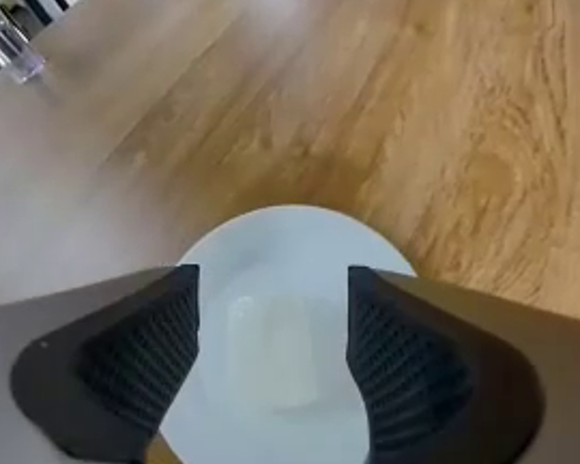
Between the spot at pixel (3, 117) and the spot at pixel (316, 185), the more distant from the lens is the spot at pixel (3, 117).
The distance of the spot at pixel (205, 254) from the spot at pixel (181, 91) is about 7 inches.
Of the two, the spot at pixel (153, 149) and the spot at pixel (256, 203), the one nearest the camera is the spot at pixel (256, 203).
From the look of it, the spot at pixel (250, 211) is 8 inches from the camera.
Relative to the camera, the spot at pixel (205, 254) sits at a depth of 8 inches.
